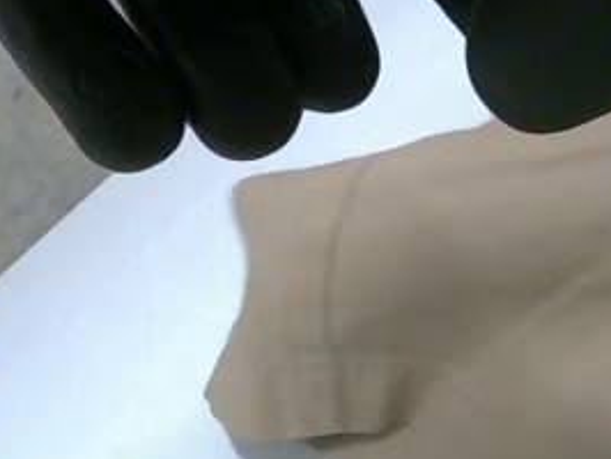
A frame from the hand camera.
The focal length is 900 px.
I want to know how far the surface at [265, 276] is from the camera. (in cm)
The depth is 48.0 centimeters.
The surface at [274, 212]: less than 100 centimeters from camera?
yep
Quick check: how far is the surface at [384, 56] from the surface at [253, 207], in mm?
Estimated: 165 millimeters.
